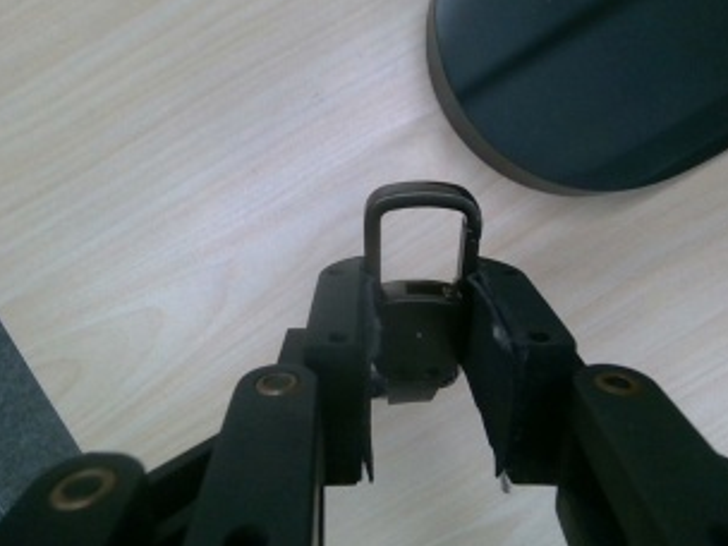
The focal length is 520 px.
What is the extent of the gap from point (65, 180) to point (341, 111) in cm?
13.8

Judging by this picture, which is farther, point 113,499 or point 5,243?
point 5,243

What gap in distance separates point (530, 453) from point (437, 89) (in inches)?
7.78

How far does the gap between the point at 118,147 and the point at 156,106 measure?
0.089ft

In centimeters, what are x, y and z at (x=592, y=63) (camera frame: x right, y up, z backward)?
(11.0, 10.1, -24.7)

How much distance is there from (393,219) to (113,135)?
14.1cm

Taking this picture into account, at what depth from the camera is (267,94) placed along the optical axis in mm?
249

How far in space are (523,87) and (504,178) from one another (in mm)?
44

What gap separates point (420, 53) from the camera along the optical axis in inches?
9.75

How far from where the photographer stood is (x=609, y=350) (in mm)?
256

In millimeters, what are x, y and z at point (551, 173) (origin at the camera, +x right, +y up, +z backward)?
(91, 48, -251)

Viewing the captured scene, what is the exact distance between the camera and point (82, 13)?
0.813 ft

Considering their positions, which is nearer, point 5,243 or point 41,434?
point 5,243

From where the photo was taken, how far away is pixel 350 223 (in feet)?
0.83

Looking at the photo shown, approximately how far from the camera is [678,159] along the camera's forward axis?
0.25 metres

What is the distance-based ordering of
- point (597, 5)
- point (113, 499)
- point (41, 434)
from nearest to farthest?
point (113, 499) < point (597, 5) < point (41, 434)

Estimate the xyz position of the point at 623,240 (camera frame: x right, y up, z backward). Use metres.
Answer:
(0.127, 0.016, -0.253)

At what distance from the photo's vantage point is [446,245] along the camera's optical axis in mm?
253

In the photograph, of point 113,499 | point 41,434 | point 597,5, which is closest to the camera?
point 113,499

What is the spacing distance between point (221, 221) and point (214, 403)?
9.0 centimetres

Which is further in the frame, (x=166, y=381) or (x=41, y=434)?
(x=41, y=434)

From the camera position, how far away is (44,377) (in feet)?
0.85

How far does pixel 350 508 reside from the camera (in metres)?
0.26
